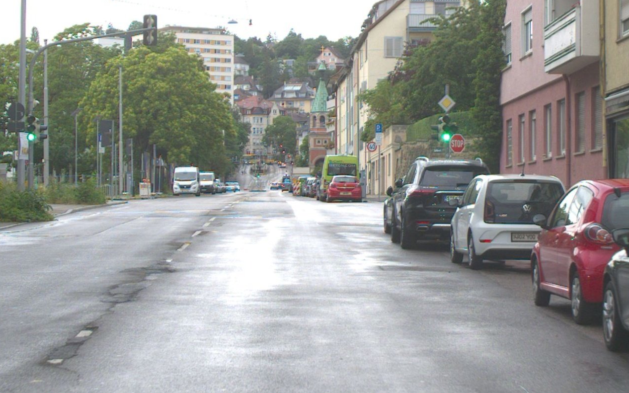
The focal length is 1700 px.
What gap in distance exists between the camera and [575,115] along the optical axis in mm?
45841

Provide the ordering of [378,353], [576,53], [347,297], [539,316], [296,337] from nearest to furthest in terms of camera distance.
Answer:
[378,353], [296,337], [539,316], [347,297], [576,53]

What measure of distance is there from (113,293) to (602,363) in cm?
790

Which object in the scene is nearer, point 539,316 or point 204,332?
point 204,332

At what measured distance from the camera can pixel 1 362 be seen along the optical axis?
13.5 m

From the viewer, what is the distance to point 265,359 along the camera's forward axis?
13687mm

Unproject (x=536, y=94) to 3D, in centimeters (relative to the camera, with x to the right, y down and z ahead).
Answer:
(672, -308, 5168)

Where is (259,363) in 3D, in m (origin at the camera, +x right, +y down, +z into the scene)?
(-0.44, 1.31, 13.45)

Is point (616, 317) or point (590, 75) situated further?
point (590, 75)

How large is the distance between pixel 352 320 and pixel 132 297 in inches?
150

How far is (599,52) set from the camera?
38784 millimetres

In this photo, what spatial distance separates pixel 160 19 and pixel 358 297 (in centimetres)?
3534

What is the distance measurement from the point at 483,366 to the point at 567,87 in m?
33.6

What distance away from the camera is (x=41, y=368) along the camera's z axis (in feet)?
42.9

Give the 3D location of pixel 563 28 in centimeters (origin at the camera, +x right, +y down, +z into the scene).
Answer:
(694, -464, 4748)

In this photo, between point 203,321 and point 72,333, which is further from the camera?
point 203,321

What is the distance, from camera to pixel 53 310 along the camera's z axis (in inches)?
722

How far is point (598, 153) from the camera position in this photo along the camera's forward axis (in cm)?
4189

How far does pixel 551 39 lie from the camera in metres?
48.9

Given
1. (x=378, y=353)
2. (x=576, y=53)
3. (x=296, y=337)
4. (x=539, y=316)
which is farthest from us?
(x=576, y=53)

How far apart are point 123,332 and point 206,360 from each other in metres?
2.20

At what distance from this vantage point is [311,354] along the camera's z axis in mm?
14193

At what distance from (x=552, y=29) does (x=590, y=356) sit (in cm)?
3508
